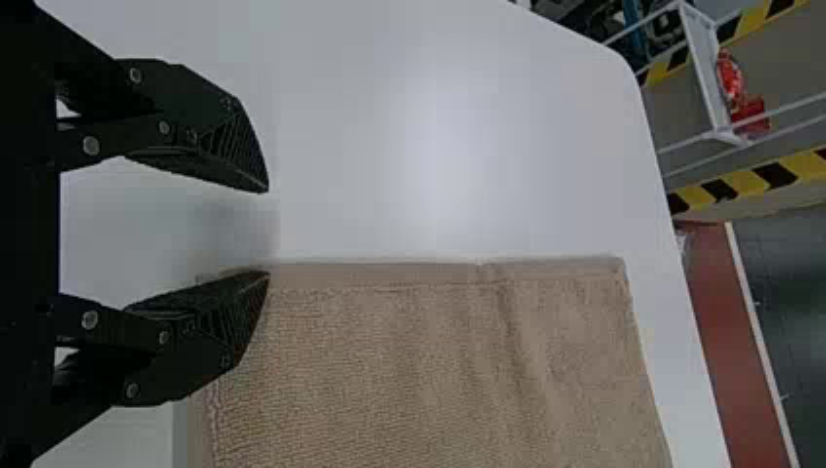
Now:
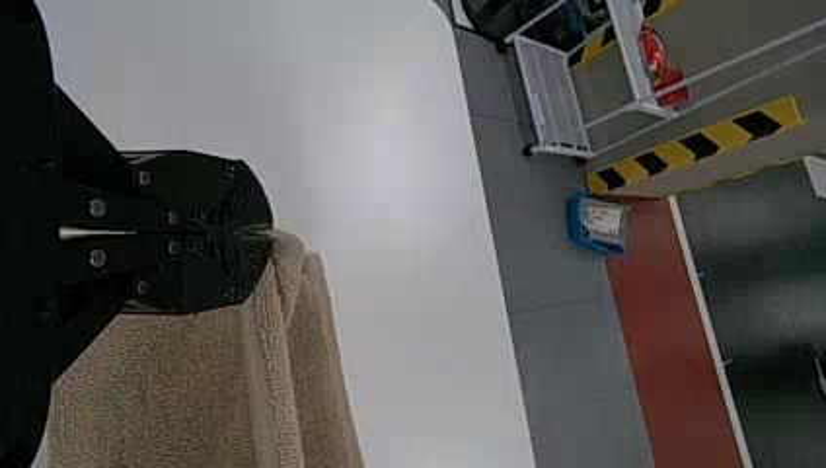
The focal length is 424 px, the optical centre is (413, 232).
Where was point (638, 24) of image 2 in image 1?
[714, 50]
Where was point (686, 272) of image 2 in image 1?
[744, 303]
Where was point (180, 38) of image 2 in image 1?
[455, 104]
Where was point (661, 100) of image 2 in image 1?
[739, 130]
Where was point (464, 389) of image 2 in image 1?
[684, 447]
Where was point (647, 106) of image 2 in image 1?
[725, 135]
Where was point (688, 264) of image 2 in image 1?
[745, 295]
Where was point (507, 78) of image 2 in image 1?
hidden
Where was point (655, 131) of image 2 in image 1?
[726, 158]
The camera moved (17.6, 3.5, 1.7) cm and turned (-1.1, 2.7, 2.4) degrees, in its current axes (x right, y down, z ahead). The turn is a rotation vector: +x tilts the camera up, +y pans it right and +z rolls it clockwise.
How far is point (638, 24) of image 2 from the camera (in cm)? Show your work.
In image 1: (714, 50)
Lens distortion: small
Without the rotation = (714, 50) rotated by (1.1, -2.7, -2.4) degrees = (680, 34)
Disparity in x = 680 - 638 = 42 px
Pixels from centre = 680 - 413 = 267 px
Depth = (focal length * move right - pixels from centre * move ahead) / disparity = (424 * 17.6 - 267 * 1.7) / 42 = (7462.4 - 453.9) / 42 = 7008.5 / 42 = 166.9 cm
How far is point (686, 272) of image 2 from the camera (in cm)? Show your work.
In image 1: (744, 303)
Lens distortion: small
Without the rotation = (744, 303) rotated by (1.1, -2.7, -2.4) degrees = (715, 279)
Disparity in x = 715 - 686 = 29 px
Pixels from centre = 715 - 413 = 302 px
Depth = (focal length * move right - pixels from centre * move ahead) / disparity = (424 * 17.6 - 302 * 1.7) / 29 = (7462.4 - 513.4) / 29 = 6949 / 29 = 239.6 cm
